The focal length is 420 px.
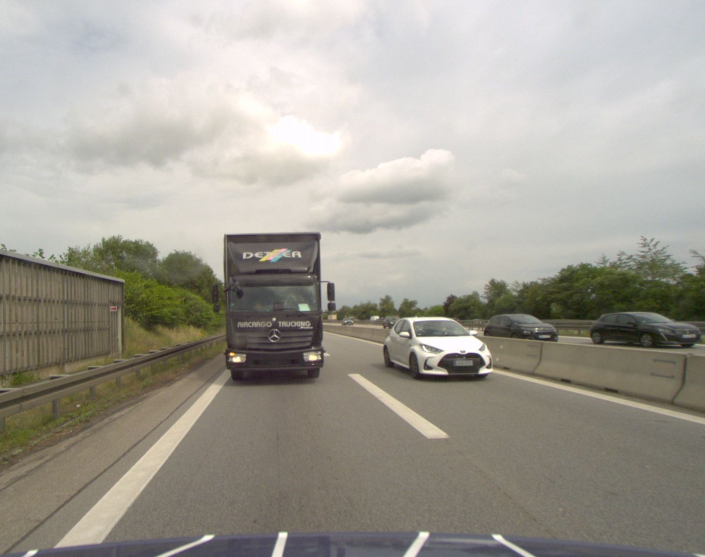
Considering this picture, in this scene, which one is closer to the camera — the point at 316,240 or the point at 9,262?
the point at 9,262

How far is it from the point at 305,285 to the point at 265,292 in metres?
1.57

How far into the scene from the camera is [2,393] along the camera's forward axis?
23.2ft

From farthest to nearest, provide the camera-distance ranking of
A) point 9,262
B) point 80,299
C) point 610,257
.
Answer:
point 610,257 → point 80,299 → point 9,262

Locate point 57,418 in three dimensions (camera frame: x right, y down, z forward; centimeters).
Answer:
(-510, 238, 622)

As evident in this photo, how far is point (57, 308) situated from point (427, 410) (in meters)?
8.97

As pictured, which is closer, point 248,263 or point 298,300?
point 248,263

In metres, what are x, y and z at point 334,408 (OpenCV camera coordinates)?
(-0.39, 2.36, 7.39)

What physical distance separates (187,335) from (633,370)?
28494 mm

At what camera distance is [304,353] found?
9549mm

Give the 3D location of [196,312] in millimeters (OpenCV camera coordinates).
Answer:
(-16215, 3409, 40399)

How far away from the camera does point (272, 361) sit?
9.10 m

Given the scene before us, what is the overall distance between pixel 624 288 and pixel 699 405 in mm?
68640

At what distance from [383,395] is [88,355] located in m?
8.62

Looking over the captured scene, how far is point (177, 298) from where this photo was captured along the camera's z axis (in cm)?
3461

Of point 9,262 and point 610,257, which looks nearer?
point 9,262

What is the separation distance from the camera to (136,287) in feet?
69.0

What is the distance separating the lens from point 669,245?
64597 millimetres

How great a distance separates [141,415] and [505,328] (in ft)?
62.4

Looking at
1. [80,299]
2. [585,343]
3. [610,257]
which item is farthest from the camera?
[610,257]

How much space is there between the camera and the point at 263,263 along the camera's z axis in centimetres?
987

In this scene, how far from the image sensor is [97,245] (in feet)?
111

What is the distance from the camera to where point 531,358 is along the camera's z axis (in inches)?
437
